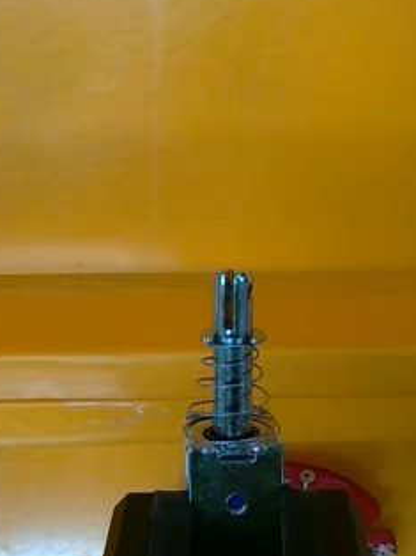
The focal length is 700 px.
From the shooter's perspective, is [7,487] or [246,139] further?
[7,487]

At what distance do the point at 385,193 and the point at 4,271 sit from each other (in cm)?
15.0

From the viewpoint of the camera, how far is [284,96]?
25.2cm

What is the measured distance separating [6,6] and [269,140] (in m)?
0.11

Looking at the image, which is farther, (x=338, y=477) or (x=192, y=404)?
(x=338, y=477)

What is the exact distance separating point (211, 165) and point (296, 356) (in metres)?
0.09

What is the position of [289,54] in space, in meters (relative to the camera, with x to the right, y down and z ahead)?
(0.030, -0.082, 0.248)

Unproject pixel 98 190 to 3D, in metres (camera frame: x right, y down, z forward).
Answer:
(-0.042, -0.034, 0.264)

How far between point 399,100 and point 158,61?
0.09 metres

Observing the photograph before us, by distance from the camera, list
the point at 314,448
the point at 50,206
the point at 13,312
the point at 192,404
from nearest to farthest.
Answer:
the point at 192,404 → the point at 13,312 → the point at 50,206 → the point at 314,448

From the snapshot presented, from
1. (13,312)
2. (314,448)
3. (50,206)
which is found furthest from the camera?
(314,448)

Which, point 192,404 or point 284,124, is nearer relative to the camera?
point 192,404

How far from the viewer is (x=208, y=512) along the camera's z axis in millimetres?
107

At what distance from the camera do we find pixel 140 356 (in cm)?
21.6

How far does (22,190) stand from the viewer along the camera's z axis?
0.27 meters

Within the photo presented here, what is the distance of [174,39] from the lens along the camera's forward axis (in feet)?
0.81

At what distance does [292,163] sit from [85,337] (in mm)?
100

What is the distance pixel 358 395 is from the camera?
0.22 m

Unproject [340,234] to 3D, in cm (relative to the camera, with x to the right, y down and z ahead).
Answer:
(5.1, -1.7, 26.8)

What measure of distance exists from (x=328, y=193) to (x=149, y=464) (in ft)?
0.43

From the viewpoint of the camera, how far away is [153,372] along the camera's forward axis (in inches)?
8.52

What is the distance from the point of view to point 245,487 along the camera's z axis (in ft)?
0.35

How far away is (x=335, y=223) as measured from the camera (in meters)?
0.27
